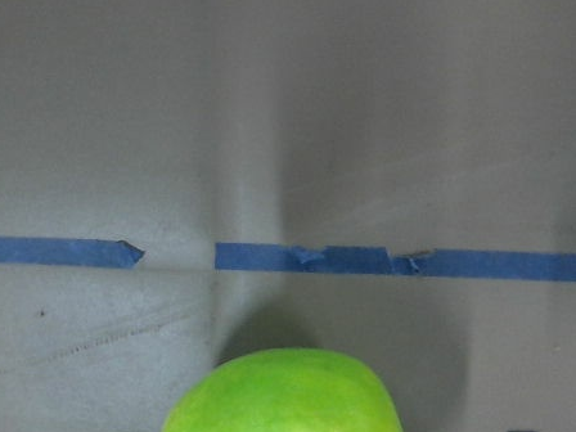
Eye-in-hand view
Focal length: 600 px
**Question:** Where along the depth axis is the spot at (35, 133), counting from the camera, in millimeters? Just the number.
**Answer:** 201

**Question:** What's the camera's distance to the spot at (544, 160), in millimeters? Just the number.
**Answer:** 194

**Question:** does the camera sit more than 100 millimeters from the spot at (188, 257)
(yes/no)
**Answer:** Yes

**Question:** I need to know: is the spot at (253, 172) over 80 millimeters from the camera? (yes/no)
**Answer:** Yes

